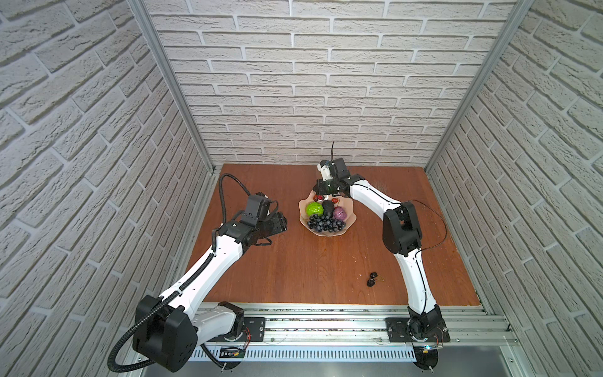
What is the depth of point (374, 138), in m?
1.145
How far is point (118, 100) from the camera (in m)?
0.650
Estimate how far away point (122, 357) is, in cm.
68.2
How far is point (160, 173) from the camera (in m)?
0.846
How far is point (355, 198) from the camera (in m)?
0.771
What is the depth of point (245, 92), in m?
0.956
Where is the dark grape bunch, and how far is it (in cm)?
(320, 223), 91.9 cm
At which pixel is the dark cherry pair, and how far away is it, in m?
(372, 275), 0.857 m
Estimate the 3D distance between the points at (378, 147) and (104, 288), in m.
1.189
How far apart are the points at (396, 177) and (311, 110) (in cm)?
59.5
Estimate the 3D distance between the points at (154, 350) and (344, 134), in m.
1.020
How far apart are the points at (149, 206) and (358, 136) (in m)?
0.931
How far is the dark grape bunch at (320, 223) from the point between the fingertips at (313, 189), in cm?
17.9
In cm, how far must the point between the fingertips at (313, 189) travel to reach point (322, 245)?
24.9
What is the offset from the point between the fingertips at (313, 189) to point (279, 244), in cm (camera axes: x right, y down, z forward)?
-14.3, 23.0, -7.3
